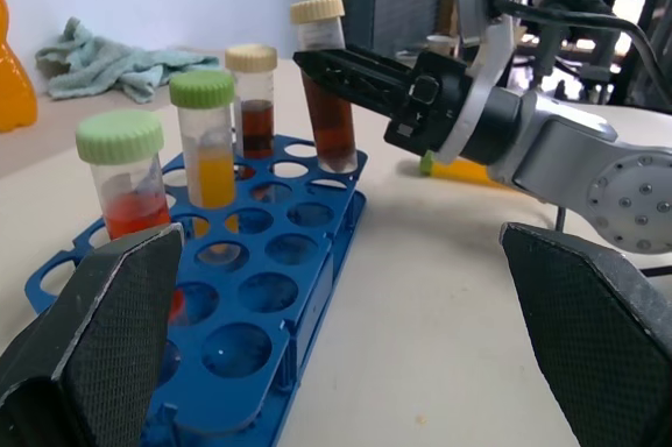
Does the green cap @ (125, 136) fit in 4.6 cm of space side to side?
Yes

